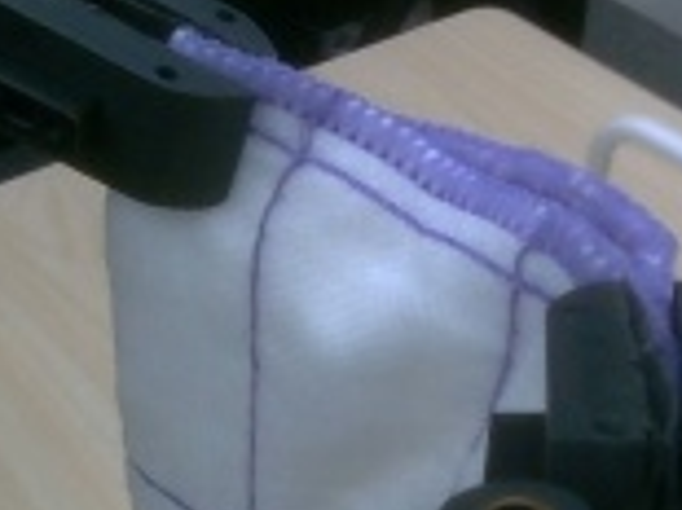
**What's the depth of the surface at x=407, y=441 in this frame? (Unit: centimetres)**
About 13.7 centimetres

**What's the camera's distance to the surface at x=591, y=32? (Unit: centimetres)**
About 191.9 centimetres

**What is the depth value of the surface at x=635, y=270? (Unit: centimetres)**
About 10.3 centimetres

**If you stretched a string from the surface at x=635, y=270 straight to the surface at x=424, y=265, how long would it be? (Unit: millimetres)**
About 30 millimetres

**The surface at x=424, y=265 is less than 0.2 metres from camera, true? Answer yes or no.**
Yes

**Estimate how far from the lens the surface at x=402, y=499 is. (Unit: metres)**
About 0.145 metres

